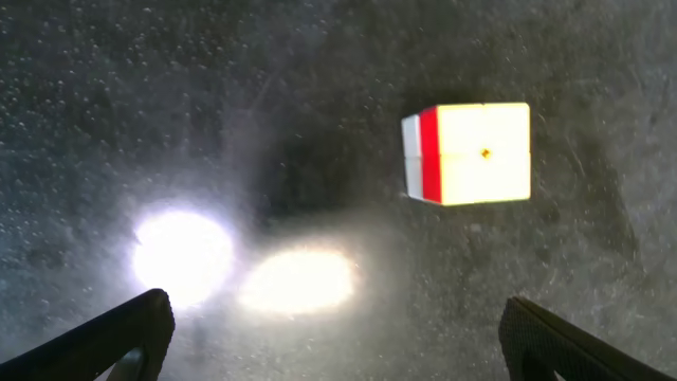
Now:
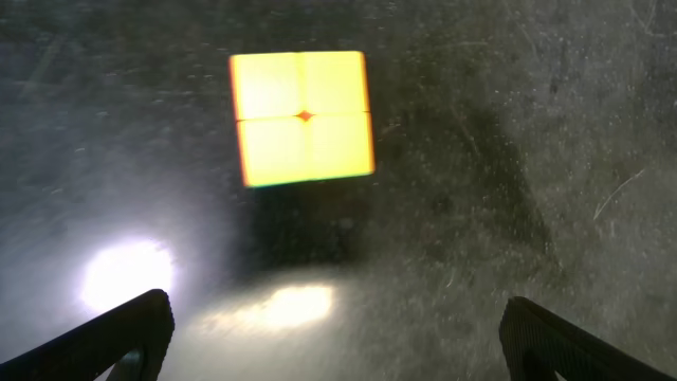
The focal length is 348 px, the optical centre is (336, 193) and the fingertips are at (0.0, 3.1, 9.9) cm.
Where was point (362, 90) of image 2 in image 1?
[528, 134]
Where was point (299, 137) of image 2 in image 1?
[481, 169]
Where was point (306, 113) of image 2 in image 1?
[486, 151]
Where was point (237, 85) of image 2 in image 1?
[440, 128]
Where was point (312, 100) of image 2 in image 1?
[491, 141]
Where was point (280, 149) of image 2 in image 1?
[467, 178]
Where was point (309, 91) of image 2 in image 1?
[489, 134]
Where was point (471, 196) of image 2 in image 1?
[575, 210]
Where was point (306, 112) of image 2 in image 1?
[486, 150]
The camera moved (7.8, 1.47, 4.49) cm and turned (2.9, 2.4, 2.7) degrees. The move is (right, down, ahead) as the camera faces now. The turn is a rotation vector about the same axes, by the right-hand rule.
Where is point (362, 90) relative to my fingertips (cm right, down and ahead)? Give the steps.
In image 1: (528, 134)
Lens distortion: small
With the camera's turn undone = (528, 134) rotated by (-2.9, -2.4, -2.7) degrees = (506, 145)
Disparity in x = 506 - 362 = 144 px
Pixels from centre = 506 - 336 = 170 px
Depth = (focal length · move right - pixels from centre · move ahead) / disparity = (348 · 7.8 - 170 · 4.49) / 144 = (2714.4 - 763.3) / 144 = 1951.1 / 144 = 13.5 cm
Right of the camera = (x - centre x) · depth / focal length = (362 - 336) · 13.5 / 348 = 1.0 cm
Down from the camera = (y - centre y) · depth / focal length = (90 - 193) · 13.5 / 348 = -4.0 cm
Offset = (right, down, depth) - fingertips = (1.0, -4.0, 13.5) - (0.0, 3.1, 9.9) = (1.0, -7.1, 3.6) cm
Between the fingers? no
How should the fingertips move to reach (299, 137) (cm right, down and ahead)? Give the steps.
In image 1: (481, 169)
Lens distortion: small
With the camera's turn undone = (481, 169) rotated by (-2.9, -2.4, -2.7) degrees = (463, 181)
Disparity in x = 463 - 299 = 164 px
Pixels from centre = 463 - 336 = 127 px
Depth = (focal length · move right - pixels from centre · move ahead) / disparity = (348 · 7.8 - 127 · 4.49) / 164 = (2714.4 - 570.23) / 164 = 2144.17 / 164 = 13.1 cm
Right of the camera = (x - centre x) · depth / focal length = (299 - 336) · 13.1 / 348 = -1.4 cm
Down from the camera = (y - centre y) · depth / focal length = (137 - 193) · 13.1 / 348 = -2.1 cm
Offset = (right, down, depth) - fingertips = (-1.4, -2.1, 13.1) - (0.0, 3.1, 9.9) = (-1.4, -5.2, 3.2) cm
Between the fingers? no
